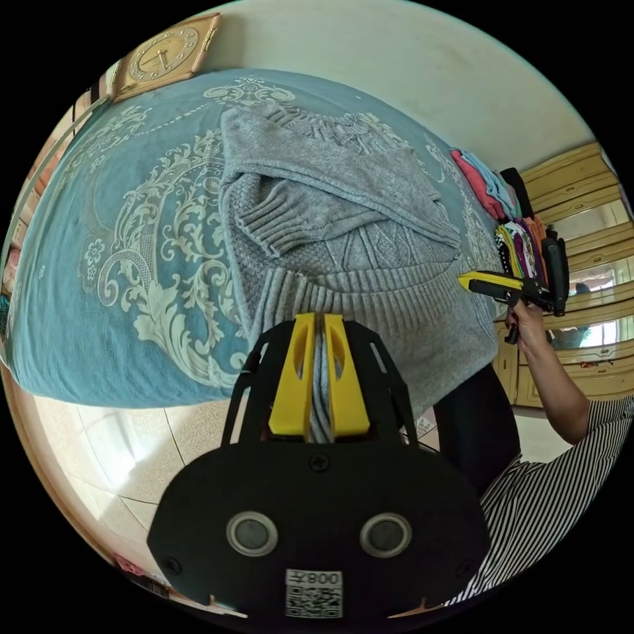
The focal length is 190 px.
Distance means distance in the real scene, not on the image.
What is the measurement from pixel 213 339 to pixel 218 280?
2.64 inches

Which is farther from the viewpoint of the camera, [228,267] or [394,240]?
[394,240]

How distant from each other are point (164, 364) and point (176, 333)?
37mm

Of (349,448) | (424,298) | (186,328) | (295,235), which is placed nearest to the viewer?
(349,448)

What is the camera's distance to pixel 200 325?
0.175 meters

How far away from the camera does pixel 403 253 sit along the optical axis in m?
0.287

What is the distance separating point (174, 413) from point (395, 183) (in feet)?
3.411

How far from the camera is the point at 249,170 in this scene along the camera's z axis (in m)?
0.182

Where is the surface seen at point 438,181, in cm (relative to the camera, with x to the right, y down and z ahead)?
(39.8, -46.6, 43.3)

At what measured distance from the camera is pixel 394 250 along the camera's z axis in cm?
27.9

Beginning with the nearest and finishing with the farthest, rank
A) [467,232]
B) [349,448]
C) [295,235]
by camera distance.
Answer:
[349,448] → [295,235] → [467,232]

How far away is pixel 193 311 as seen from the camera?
17.4cm

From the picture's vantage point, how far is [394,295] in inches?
10.04

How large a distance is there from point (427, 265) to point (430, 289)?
50 millimetres

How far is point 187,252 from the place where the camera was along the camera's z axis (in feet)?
0.585

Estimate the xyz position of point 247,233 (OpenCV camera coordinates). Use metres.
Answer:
(-0.082, -0.099, 0.185)

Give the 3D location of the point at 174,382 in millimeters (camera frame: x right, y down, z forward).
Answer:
(-160, 67, 159)

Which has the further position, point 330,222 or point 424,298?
point 424,298

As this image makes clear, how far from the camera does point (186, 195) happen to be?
0.179 m

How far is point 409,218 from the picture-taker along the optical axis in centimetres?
27.9

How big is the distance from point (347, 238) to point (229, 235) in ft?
0.511

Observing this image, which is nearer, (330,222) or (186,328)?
(186,328)

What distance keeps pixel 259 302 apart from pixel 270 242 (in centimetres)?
6.9
